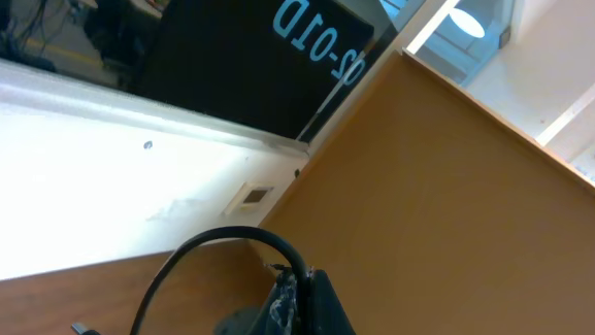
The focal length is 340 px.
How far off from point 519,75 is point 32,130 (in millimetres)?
1922

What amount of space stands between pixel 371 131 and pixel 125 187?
644 millimetres

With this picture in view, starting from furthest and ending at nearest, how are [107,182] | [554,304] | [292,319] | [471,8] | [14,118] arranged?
[471,8] > [554,304] > [107,182] > [14,118] > [292,319]

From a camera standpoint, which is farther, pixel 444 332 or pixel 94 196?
pixel 444 332

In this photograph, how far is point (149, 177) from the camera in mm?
657

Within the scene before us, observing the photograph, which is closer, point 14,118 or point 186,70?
point 14,118

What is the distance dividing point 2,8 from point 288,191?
2.643ft

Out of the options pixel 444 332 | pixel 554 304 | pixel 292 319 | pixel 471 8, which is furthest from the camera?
pixel 471 8

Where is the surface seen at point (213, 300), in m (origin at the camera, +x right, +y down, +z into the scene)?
(-0.214, 0.342, 0.864)

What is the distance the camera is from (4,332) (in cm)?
54.6

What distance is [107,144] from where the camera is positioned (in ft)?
1.79

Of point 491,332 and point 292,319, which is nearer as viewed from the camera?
point 292,319

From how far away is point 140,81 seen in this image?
0.56m

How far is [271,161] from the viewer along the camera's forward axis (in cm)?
92.0

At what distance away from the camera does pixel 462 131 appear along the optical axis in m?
0.82

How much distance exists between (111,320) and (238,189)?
0.40 m

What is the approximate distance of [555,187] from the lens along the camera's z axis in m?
0.71

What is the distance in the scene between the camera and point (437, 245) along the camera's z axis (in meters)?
0.84

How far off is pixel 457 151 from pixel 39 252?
91.3 cm

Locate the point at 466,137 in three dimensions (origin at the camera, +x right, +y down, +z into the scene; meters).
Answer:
(0.422, -0.074, 0.816)

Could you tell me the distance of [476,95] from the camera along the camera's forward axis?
173.3cm

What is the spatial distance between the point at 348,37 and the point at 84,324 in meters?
0.83

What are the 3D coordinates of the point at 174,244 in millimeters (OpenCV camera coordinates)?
(-325, 206, 899)
